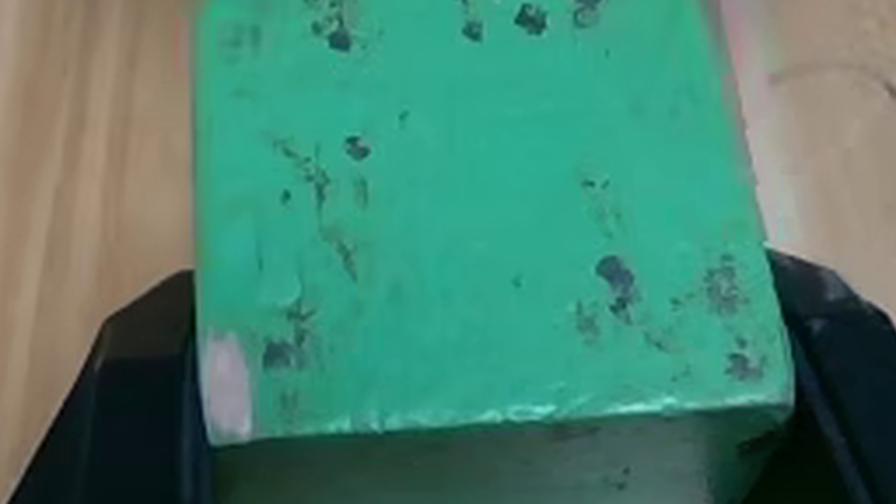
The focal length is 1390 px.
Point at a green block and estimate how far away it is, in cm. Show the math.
Pixel: (495, 348)
Edge pixels: (198, 294), (763, 252)
Apparent size = √((763 - 198)² + (294 - 252)²) = 567 px
Real size ≈ 4.0 cm
Depth = focal length · real size / apparent size = 1390 · 4.0 / 567 = 9.8 cm
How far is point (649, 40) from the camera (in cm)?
10.6
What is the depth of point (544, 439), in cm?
9.5
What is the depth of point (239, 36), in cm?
10.9
